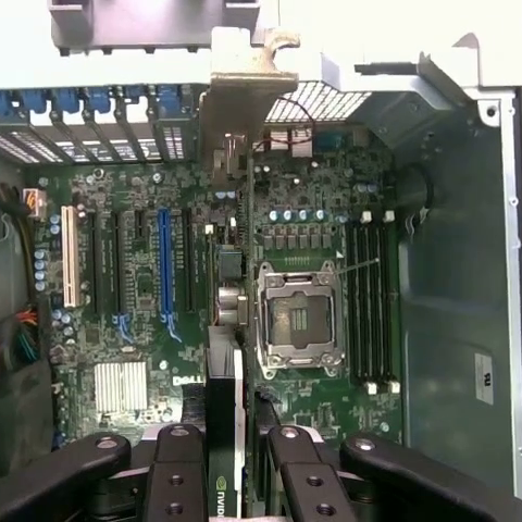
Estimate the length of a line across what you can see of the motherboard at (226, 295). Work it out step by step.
Actual span ≈ 30.6 cm
Edges: (50, 305), (397, 286)
Span in the image = sqrt((397 - 50)^2 + (305 - 286)^2) = 348 px
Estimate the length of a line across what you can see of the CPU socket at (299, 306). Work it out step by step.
Actual span ≈ 8.3 cm
Edges: (298, 273), (301, 368)
Span in the image = sqrt((301 - 298)^2 + (368 - 273)^2) = 95 px
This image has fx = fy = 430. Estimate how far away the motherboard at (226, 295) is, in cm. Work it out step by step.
Depth = focal length * actual span / span in the image = 430 * 30.6 / 348 = 37.8 cm
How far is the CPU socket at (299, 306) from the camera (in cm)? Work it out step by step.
Depth = focal length * actual span / span in the image = 430 * 8.3 / 95 = 37.6 cm
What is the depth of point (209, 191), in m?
0.38
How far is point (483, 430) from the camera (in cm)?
26.2
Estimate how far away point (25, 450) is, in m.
0.30
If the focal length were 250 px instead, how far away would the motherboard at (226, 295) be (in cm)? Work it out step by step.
Depth = focal length * actual span / span in the image = 250 * 30.6 / 348 = 22.0 cm
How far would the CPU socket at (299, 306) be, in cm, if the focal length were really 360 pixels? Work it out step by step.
Depth = focal length * actual span / span in the image = 360 * 8.3 / 95 = 31.5 cm
